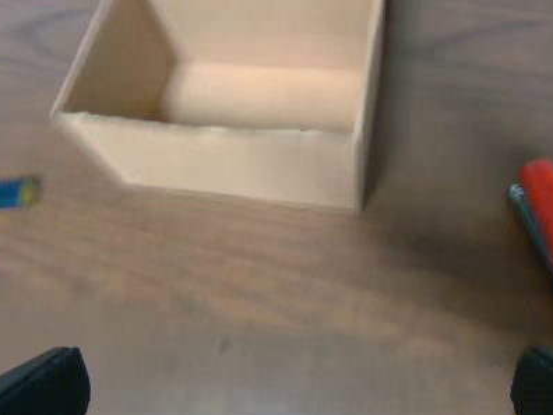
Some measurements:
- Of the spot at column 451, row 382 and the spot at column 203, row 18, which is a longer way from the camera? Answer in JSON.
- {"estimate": "spot at column 203, row 18"}
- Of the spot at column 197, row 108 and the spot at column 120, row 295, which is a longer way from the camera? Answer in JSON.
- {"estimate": "spot at column 197, row 108"}
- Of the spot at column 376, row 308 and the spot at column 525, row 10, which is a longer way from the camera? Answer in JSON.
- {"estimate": "spot at column 525, row 10"}
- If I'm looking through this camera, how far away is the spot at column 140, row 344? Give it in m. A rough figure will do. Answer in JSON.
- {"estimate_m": 0.32}
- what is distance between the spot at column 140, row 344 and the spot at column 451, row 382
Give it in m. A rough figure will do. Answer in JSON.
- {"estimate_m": 0.21}
